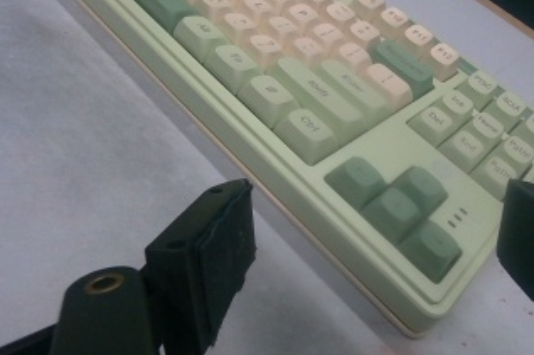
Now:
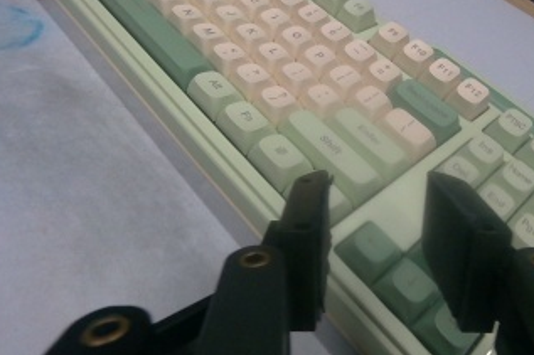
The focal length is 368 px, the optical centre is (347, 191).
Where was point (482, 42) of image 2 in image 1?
[447, 26]
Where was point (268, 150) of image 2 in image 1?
[260, 88]
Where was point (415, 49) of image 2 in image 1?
[391, 15]
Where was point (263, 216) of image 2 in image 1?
[255, 148]
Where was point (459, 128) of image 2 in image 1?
[432, 87]
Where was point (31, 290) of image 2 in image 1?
[13, 210]
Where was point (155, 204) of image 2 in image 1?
[142, 140]
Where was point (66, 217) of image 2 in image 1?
[47, 146]
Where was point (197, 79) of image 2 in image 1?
[186, 21]
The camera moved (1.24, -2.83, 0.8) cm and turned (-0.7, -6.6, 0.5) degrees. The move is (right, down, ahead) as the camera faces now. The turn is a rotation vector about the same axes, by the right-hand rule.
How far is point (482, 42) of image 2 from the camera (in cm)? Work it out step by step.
Match in image 1: (447, 26)
Lens distortion: small
Without the rotation = (447, 26) rotated by (0.7, 6.6, -0.5) degrees = (493, 13)
Disparity in y = 13 - 42 = -29 px
Pixels from centre = 13 - 191 = -178 px
Depth = (focal length * move down - pixels from centre * move ahead) / disparity = (368 * (-2.83) - (-178) * 0.8) / (-29) = (-1041.44 - (-142.4)) / (-29) = -899.04 / (-29) = 31.0 cm
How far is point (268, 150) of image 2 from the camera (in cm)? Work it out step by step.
Match in image 1: (260, 88)
Lens distortion: small
Without the rotation = (260, 88) rotated by (0.7, 6.6, -0.5) degrees = (303, 86)
Disparity in y = 86 - 150 = -64 px
Pixels from centre = 86 - 191 = -105 px
Depth = (focal length * move down - pixels from centre * move ahead) / disparity = (368 * (-2.83) - (-105) * 0.8) / (-64) = (-1041.44 - (-84)) / (-64) = -957.44 / (-64) = 15.0 cm
